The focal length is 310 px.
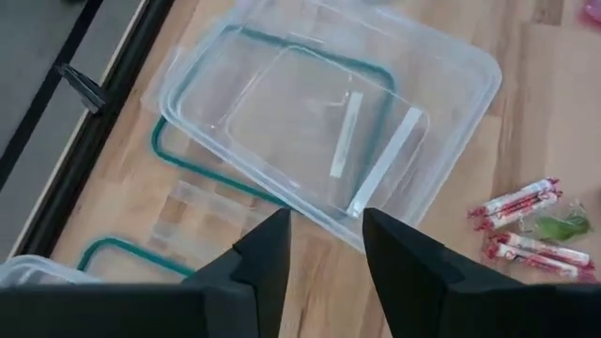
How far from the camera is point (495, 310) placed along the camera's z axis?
4.6 centimetres

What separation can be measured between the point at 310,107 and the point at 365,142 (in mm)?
70

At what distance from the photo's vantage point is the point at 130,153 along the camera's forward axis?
329mm

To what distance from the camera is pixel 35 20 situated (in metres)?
1.369

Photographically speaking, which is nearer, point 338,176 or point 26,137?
point 338,176

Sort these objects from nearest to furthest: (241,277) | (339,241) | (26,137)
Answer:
1. (241,277)
2. (339,241)
3. (26,137)

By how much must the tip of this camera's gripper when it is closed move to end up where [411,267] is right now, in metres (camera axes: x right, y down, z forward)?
(0.016, 0.004, -0.039)

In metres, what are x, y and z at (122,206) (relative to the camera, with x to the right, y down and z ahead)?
(-0.187, 0.037, 0.314)

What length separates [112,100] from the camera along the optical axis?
333 millimetres

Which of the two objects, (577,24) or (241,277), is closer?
(241,277)

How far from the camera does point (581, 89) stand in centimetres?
30.6

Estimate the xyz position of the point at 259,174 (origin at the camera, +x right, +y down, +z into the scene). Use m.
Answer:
(-0.044, 0.004, 0.310)

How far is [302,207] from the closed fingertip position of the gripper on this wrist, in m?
0.187

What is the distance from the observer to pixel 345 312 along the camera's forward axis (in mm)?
269

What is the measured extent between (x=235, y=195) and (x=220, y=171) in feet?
0.103

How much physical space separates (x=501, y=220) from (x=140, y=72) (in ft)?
1.363

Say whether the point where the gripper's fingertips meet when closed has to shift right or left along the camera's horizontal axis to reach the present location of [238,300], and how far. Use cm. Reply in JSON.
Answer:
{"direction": "left", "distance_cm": 2.0}

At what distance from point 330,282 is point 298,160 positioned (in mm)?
121

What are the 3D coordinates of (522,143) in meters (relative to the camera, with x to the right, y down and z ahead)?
(0.217, -0.027, 0.297)

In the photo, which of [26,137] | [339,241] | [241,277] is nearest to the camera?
[241,277]

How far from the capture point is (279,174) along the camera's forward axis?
0.309 metres

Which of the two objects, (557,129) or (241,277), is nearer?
(241,277)

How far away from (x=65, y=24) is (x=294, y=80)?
61.68 inches

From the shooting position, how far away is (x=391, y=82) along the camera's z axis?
0.327 metres

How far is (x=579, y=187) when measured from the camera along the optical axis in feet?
0.920

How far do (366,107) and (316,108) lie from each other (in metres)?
0.053

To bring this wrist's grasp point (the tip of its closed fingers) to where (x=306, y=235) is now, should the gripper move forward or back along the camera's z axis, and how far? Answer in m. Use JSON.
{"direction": "forward", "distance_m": 0.181}
